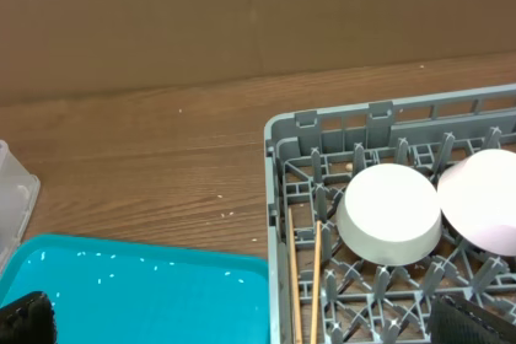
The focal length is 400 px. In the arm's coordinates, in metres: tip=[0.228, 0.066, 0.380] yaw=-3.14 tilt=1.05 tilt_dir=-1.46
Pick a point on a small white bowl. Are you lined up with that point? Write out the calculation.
Small white bowl: pixel (388, 218)
Going straight down, the gripper lands: below the picture
Error right in the picture ≈ 0.096 m
Error up in the picture ≈ 0.176 m
Picture right, in the arm's axes = (cos(yaw), sin(yaw)) = (cos(-3.14), sin(-3.14)) = (-1.000, -0.002)
Picture up, in the arm's axes = (-sin(yaw), cos(yaw)) = (0.002, -1.000)
Move = error right · picture right + error up · picture up = 0.096 · (-1.000, -0.002) + 0.176 · (0.002, -1.000) = (-0.096, -0.176) m
Goal = tip + move = (0.228, 0.066) + (-0.096, -0.176) = (0.132, -0.110) m
Distance to move = √((-0.096)² + (-0.176)²) = 0.200 m
Lined up (within 0.02 m)? 0.200 ≥ 0.02, so no
